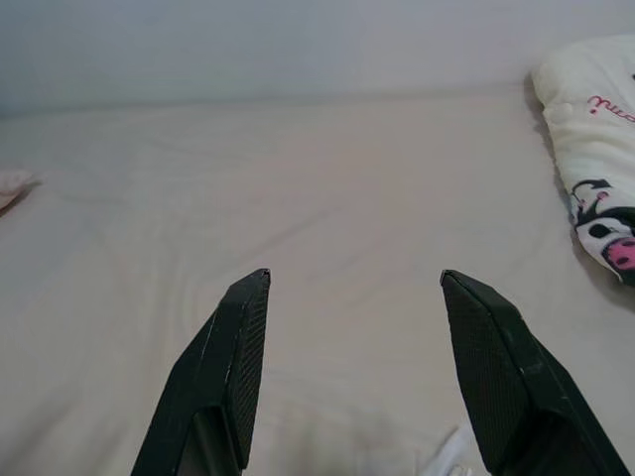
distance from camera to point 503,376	8cm
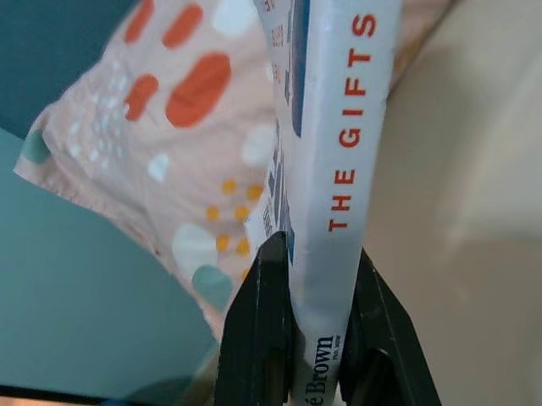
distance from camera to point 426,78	26cm
